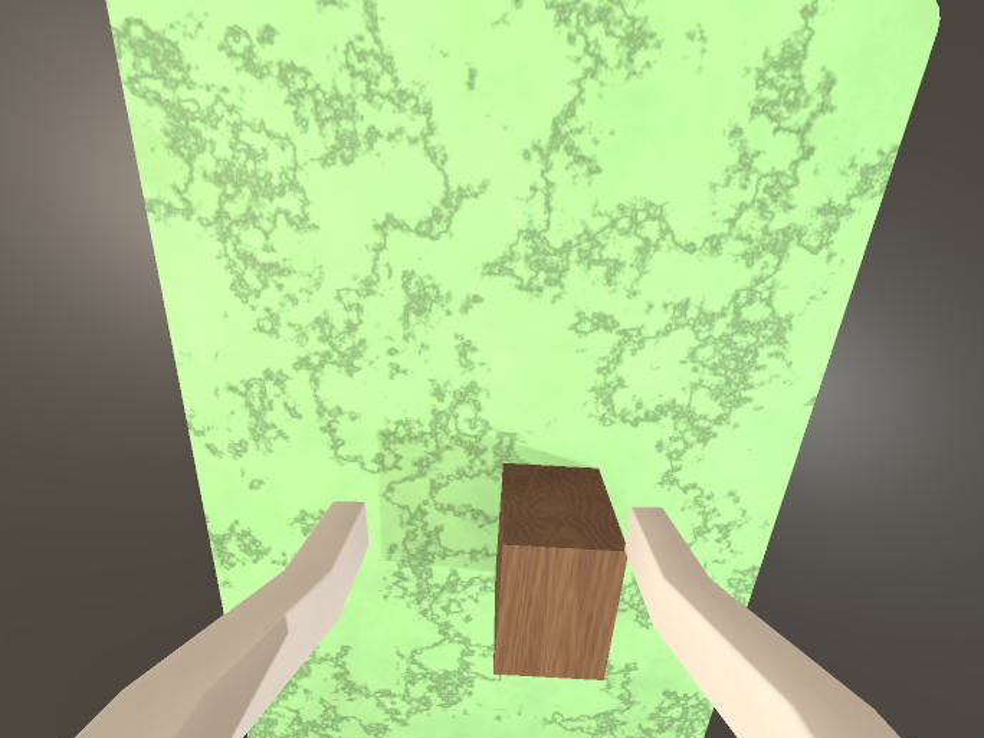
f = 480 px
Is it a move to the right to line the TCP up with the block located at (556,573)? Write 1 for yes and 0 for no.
1
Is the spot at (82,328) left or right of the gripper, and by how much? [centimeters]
Just about 25.6 centimeters to the left.
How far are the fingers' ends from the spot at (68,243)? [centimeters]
It measures 30.6 centimeters.
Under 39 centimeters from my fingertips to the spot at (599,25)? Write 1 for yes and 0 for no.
1
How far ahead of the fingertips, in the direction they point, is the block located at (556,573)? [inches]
3.3 inches or so.
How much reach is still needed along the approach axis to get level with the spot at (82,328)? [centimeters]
Approximately 16.6 centimeters.
